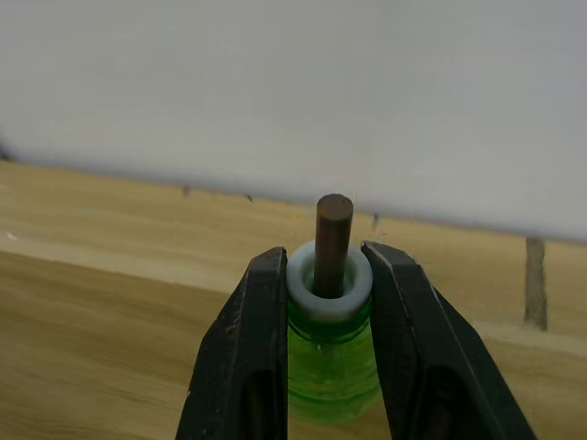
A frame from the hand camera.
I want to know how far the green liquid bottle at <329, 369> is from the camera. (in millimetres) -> Approx. 95 mm
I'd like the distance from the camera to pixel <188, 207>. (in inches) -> Approx. 7.8 in
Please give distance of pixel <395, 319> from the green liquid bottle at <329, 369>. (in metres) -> Approx. 0.031 m
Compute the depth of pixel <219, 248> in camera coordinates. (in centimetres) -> Approx. 18.2 cm
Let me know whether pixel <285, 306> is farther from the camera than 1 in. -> Yes
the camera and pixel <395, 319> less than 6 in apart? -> Yes
